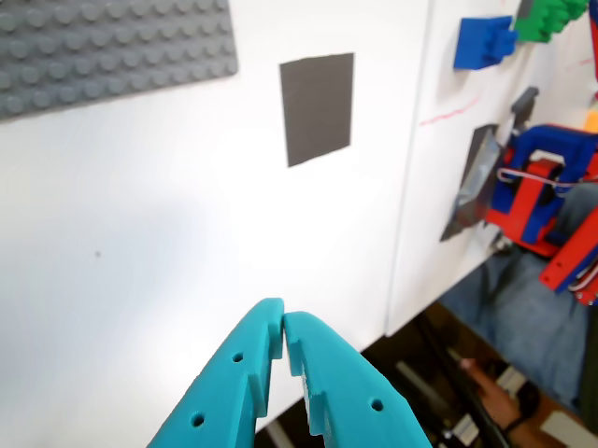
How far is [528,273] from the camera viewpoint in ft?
1.42

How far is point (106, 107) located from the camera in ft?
0.46

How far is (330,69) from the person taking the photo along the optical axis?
0.19 m

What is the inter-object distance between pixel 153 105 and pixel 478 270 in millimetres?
471

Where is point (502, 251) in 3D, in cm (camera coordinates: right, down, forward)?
(27.4, 4.4, 45.7)

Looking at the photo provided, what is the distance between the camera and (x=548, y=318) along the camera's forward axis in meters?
0.41

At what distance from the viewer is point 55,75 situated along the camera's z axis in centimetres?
11.9

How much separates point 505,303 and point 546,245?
3.87 inches

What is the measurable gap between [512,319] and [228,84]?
18.27 inches

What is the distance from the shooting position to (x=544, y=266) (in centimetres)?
42.0

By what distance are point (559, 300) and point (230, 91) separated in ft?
1.50

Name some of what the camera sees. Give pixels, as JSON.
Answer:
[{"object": "white table", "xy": [141, 262]}, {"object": "grey baseplate", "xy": [104, 48]}]

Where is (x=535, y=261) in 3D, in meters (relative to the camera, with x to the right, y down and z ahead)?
(0.301, 0.055, 0.430)

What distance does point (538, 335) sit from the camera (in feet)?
1.39

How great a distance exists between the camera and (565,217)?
391 millimetres
